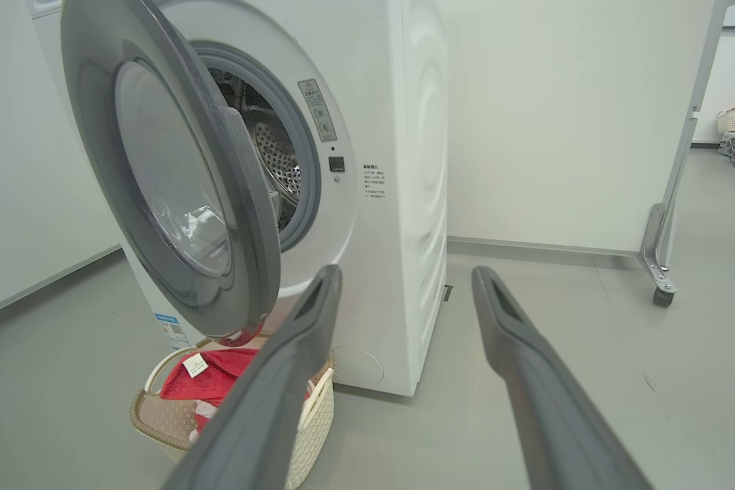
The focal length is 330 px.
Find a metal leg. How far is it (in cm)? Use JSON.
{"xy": [646, 257], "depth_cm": 94.9}
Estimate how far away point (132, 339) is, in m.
0.92
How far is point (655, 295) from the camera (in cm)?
86.8
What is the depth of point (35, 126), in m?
0.97
